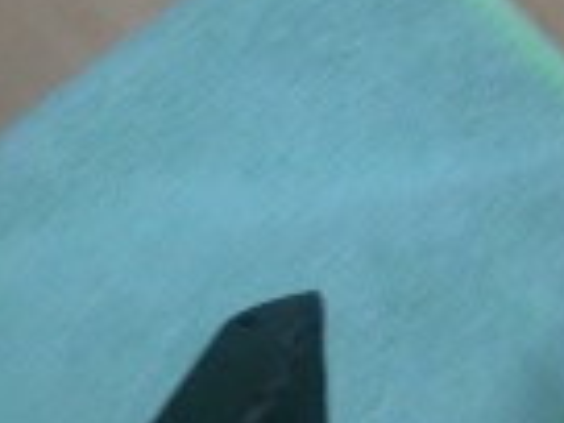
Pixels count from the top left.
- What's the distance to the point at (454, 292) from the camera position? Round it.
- 14 cm.
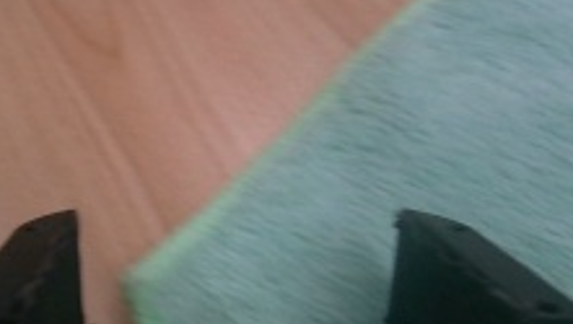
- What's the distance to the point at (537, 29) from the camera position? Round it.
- 16 cm.
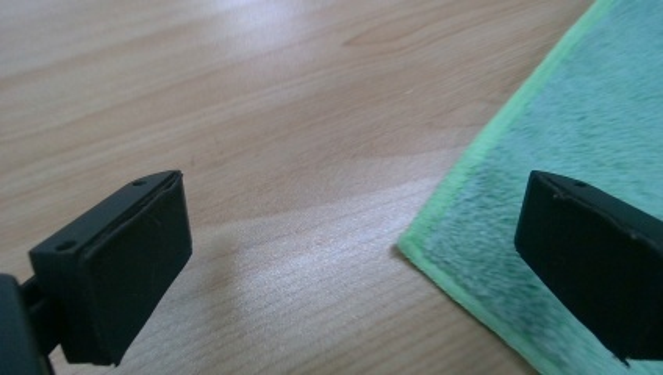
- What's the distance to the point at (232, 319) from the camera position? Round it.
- 10 cm.
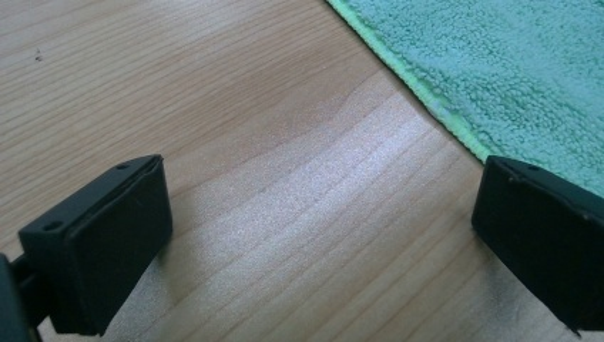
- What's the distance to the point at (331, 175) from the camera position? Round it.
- 10 cm.
